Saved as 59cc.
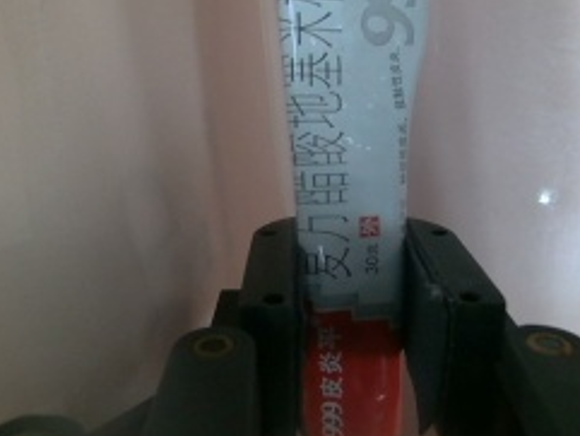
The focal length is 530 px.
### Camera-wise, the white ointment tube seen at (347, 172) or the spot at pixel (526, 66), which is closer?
white ointment tube seen at (347, 172)

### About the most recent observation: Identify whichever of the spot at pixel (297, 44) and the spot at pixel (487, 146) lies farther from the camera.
spot at pixel (487, 146)

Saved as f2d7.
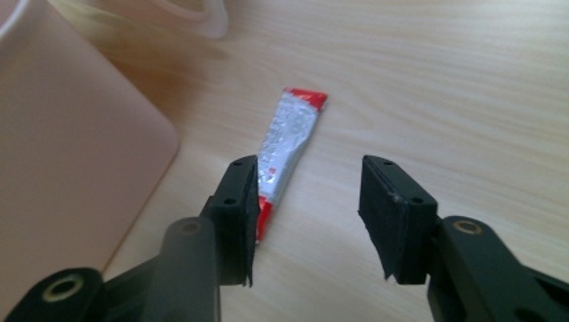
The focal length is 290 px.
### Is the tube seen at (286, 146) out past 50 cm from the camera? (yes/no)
no

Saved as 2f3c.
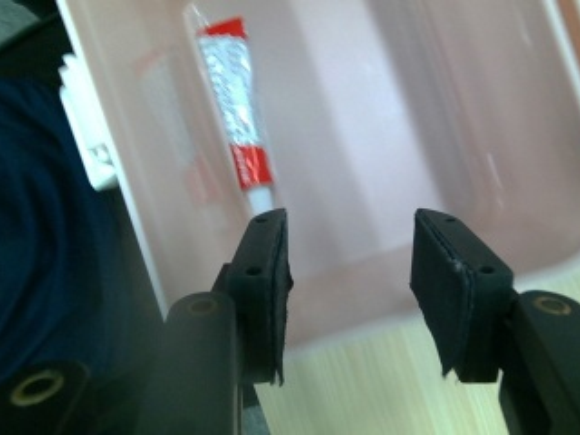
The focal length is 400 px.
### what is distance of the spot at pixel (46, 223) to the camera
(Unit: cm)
32.1

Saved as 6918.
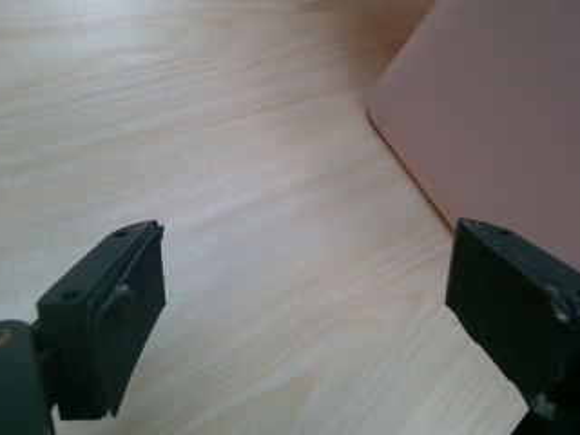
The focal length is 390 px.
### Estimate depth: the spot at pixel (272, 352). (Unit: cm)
17.0

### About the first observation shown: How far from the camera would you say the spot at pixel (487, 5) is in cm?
13.1

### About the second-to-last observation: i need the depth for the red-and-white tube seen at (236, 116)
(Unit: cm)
26.2

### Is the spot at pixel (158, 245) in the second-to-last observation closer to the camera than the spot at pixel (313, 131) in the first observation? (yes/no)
no

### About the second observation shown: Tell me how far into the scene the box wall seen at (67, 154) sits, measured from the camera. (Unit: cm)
14.4

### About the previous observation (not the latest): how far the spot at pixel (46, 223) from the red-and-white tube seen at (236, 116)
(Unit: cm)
18.1

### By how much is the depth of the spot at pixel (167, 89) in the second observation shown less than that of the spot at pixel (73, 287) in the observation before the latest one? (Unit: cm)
7.1

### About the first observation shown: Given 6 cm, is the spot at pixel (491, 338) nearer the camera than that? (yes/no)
no

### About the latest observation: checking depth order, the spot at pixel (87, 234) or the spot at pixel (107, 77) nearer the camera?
spot at pixel (87, 234)

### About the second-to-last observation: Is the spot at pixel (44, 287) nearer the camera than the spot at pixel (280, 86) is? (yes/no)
no

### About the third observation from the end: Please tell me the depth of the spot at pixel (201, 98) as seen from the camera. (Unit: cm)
24.1

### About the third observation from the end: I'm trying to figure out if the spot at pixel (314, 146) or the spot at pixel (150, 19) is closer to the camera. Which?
spot at pixel (314, 146)

